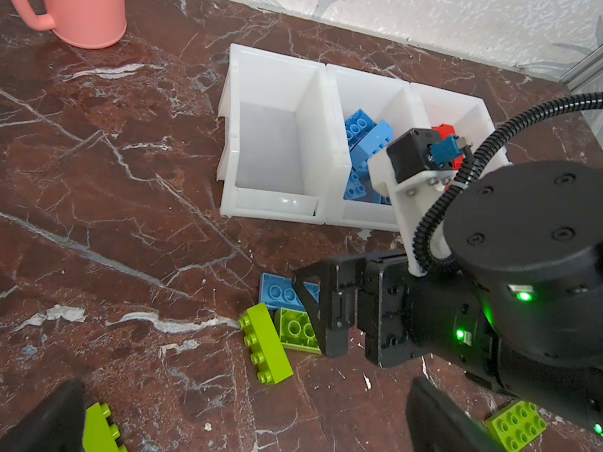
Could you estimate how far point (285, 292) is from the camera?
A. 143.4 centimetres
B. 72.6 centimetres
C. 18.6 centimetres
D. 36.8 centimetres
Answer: D. 36.8 centimetres
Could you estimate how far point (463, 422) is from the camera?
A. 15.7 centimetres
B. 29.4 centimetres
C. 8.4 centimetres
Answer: C. 8.4 centimetres
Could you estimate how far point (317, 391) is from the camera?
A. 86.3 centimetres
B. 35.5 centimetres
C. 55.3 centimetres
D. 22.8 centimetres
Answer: B. 35.5 centimetres
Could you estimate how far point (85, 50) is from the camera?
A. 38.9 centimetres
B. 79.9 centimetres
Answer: A. 38.9 centimetres
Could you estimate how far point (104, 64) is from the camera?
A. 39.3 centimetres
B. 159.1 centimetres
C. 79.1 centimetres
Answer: A. 39.3 centimetres
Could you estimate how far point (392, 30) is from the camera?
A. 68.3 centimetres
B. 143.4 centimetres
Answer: A. 68.3 centimetres
